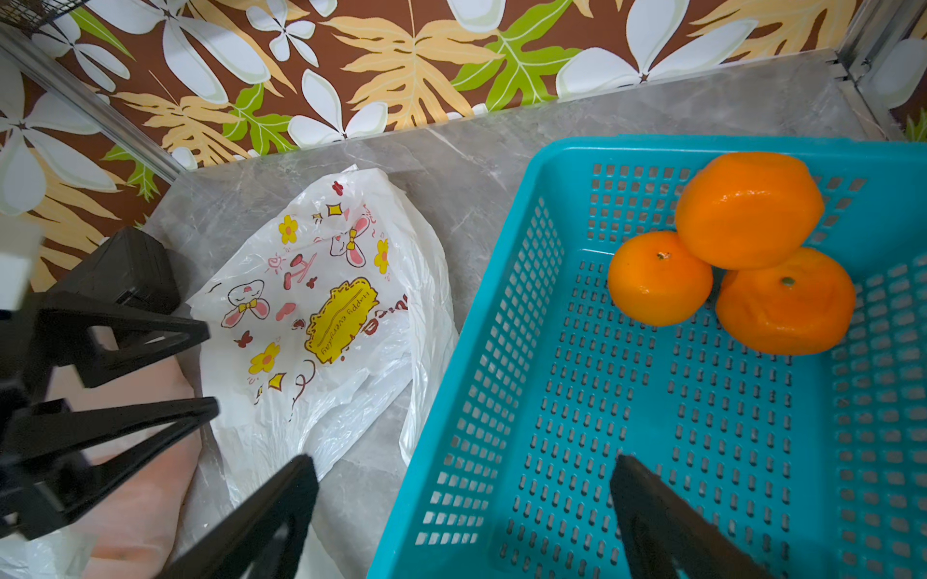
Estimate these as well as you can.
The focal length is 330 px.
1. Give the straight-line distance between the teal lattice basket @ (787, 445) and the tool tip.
about 26.9 cm
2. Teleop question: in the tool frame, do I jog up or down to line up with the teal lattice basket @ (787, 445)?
down
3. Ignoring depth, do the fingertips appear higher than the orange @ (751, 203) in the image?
no
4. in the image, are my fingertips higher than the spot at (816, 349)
no
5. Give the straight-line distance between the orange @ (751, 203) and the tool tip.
about 22.9 cm
